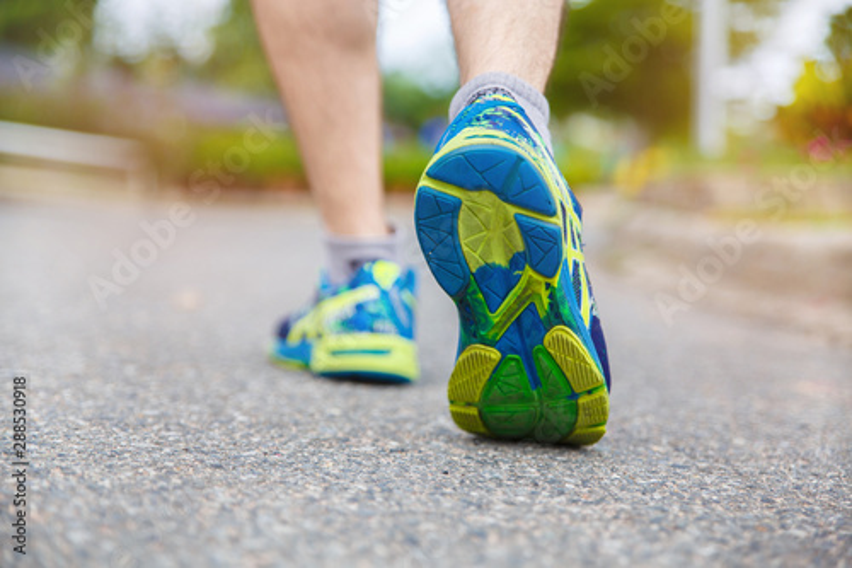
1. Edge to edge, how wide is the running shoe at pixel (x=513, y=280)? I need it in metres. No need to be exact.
0.10
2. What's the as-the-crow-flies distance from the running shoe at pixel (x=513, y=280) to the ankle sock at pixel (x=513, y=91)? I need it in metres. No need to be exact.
0.14
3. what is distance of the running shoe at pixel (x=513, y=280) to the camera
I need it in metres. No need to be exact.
0.85
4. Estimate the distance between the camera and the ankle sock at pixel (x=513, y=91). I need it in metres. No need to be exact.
0.88
